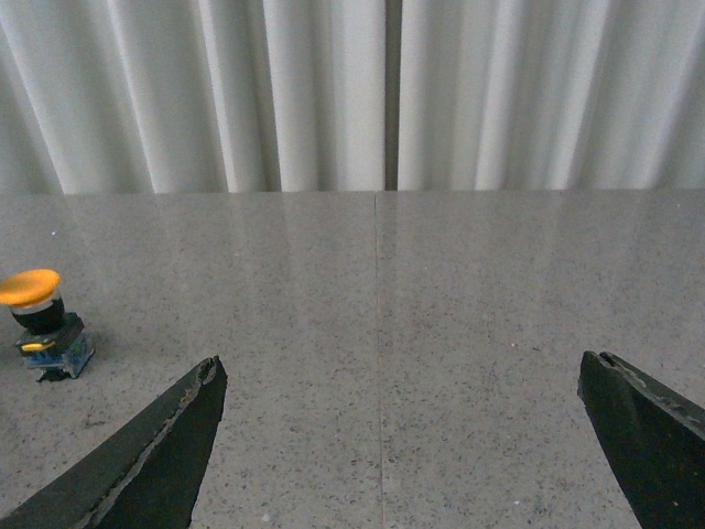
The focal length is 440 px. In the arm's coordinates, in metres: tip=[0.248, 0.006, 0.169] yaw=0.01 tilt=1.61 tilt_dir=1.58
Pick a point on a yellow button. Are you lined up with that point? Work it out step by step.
Yellow button: pixel (40, 322)
Spot straight below the gripper: below the picture
Error right in the picture ≈ -0.224 m
Error up in the picture ≈ 0.167 m
Picture right, in the arm's axes = (cos(yaw), sin(yaw)) = (cos(0.01), sin(0.01)) = (1.000, 0.010)
Picture up, in the arm's axes = (-sin(yaw), cos(yaw)) = (-0.010, 1.000)
Move = error right × picture right + error up × picture up = -0.224 × (1.000, 0.010) + 0.167 × (-0.010, 1.000) = (-0.226, 0.165) m
New position = tip + move = (0.248, 0.006) + (-0.226, 0.165) = (0.022, 0.171) m
Distance to move = √((-0.226)² + 0.165²) = 0.280 m
Lined up (within 0.02 m)? 0.280 ≥ 0.02, so no
